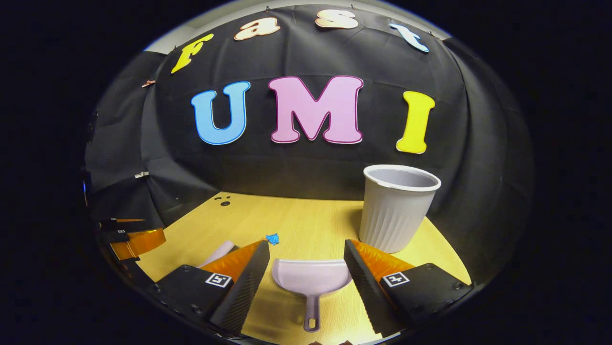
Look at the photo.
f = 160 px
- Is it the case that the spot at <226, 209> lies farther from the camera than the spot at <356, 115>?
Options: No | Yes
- Yes
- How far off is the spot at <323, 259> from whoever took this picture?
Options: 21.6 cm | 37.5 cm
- 37.5 cm
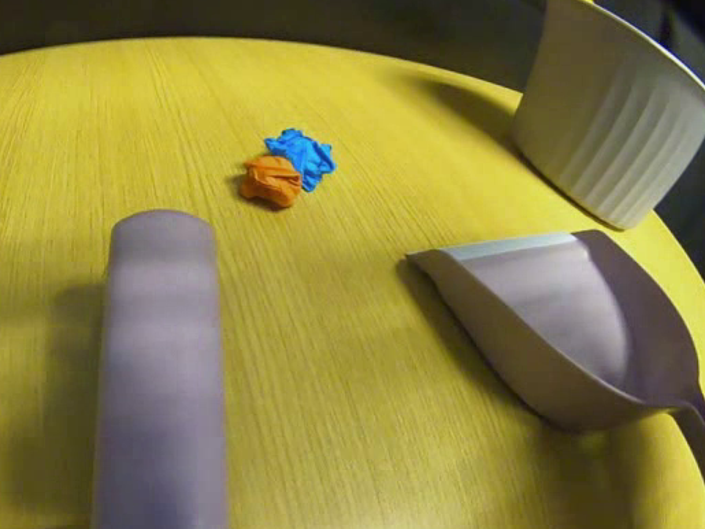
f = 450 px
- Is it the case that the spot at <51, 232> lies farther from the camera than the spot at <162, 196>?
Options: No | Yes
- No
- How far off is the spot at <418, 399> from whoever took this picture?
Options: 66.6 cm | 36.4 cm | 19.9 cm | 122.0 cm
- 19.9 cm
